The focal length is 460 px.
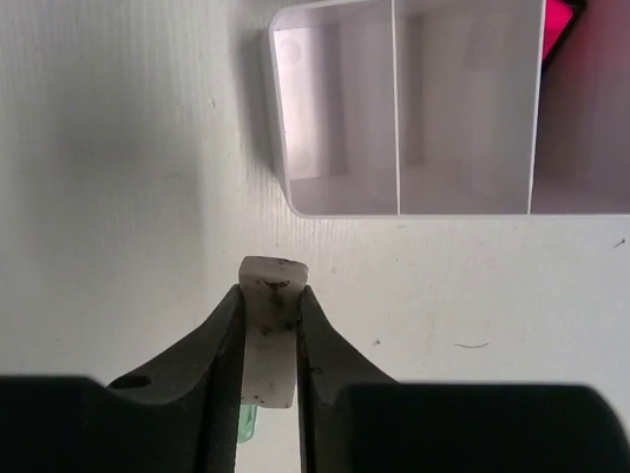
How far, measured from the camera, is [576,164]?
9.00 inches

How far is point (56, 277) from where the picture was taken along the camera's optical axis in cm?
28.4

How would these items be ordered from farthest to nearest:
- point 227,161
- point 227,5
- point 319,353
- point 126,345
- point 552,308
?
point 552,308
point 126,345
point 227,161
point 227,5
point 319,353

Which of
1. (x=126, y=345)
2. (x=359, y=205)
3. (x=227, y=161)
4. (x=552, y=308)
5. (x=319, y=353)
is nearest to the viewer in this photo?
(x=319, y=353)

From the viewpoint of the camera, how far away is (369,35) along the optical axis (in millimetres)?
216

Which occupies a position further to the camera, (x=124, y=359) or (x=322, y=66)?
(x=124, y=359)

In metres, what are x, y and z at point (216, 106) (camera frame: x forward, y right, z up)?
(0.269, -0.058, 0.076)

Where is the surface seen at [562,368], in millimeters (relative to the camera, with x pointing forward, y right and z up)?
(388, 205, -109)

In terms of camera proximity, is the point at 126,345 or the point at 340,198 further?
the point at 126,345

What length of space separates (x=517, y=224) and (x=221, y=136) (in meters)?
0.215

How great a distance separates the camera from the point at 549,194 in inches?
8.97

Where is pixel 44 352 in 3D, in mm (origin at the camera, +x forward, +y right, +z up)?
(299, -182, -78)

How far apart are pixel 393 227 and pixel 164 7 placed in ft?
0.631

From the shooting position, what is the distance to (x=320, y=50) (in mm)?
266

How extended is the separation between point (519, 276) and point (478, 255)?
4.1 cm

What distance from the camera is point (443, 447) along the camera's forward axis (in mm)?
31

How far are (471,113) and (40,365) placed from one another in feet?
1.014

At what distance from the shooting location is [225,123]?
27.4 cm

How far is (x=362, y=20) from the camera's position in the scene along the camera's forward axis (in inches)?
8.72

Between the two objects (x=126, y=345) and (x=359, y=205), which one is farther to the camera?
(x=126, y=345)

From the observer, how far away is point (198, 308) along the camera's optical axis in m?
0.309

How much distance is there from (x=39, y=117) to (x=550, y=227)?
0.343 metres

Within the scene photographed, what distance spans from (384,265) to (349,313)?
1.66 inches
